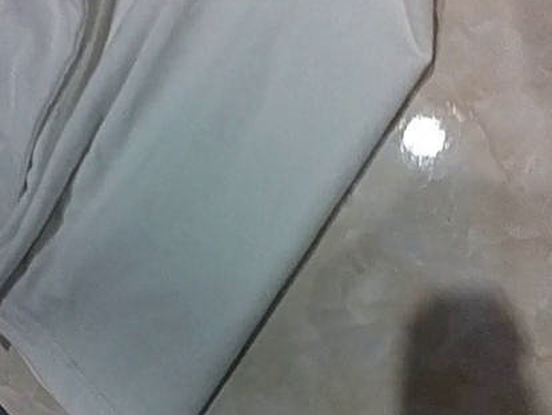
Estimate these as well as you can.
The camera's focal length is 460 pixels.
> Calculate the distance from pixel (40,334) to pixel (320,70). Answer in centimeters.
17.7 centimeters.
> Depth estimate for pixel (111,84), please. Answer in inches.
7.5 inches.
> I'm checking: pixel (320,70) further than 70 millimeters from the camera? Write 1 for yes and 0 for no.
1
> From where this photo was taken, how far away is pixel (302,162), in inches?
6.2 inches.
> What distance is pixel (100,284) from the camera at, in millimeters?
186 millimeters.
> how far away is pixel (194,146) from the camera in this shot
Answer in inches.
6.8 inches.
